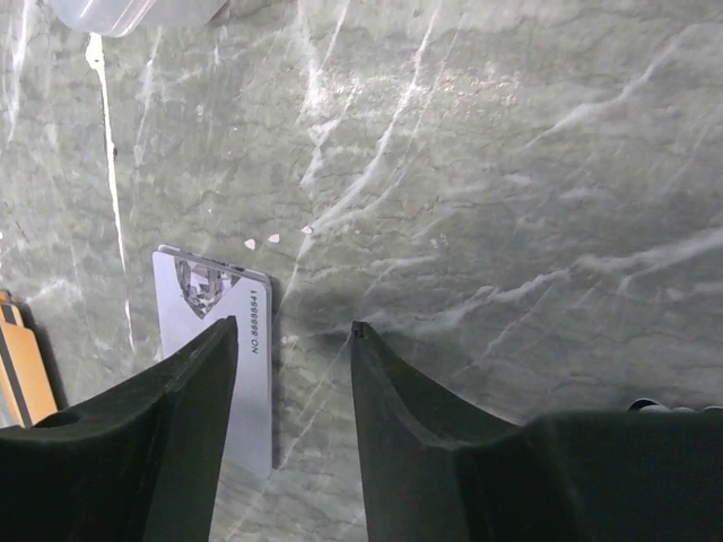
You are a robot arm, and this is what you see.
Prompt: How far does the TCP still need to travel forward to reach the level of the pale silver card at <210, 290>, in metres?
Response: The pale silver card at <210, 290>: 0.025 m.

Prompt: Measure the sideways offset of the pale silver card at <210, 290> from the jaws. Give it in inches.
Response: Roughly 1.2 in left for the pale silver card at <210, 290>.

